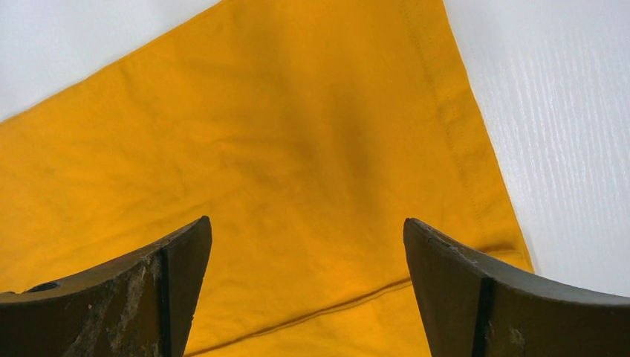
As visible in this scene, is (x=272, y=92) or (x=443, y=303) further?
(x=272, y=92)

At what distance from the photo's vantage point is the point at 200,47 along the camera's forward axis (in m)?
0.20

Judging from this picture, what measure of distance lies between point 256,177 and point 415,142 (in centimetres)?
10.3

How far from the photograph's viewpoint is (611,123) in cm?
18.3

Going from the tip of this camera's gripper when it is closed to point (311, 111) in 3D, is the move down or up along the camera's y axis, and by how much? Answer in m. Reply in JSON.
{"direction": "up", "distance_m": 0.063}

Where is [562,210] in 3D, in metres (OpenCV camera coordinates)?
(0.152, 0.018, 0.196)

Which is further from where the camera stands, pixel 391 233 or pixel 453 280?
pixel 391 233

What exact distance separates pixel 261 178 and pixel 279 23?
0.10 m

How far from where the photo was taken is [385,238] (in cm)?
21.1

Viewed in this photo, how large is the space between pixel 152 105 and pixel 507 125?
0.22 metres

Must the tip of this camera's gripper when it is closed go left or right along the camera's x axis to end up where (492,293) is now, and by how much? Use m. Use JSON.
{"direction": "right", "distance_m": 0.047}

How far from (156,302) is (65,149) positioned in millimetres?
188

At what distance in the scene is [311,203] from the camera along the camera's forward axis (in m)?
0.21

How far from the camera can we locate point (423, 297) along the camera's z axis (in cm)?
12.4

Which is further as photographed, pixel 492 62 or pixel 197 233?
pixel 492 62

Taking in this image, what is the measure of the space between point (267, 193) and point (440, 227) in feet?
0.38

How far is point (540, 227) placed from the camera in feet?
0.65

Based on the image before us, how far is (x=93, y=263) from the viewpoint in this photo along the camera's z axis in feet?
0.78

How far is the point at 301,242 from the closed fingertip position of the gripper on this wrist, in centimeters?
7.2

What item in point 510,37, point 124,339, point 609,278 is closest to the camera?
point 124,339

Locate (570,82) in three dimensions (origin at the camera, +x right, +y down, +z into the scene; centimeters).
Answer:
(14.6, -5.6, 18.1)

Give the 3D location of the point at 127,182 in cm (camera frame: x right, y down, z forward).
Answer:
(-13.1, 0.1, 22.2)

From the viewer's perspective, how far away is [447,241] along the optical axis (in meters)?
0.11

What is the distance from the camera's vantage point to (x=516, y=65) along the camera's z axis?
181 millimetres

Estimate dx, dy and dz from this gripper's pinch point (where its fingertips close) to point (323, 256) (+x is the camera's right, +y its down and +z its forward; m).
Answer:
(0.010, 0.031, 0.069)

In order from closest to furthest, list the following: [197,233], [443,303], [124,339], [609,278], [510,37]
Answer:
[124,339], [443,303], [197,233], [510,37], [609,278]
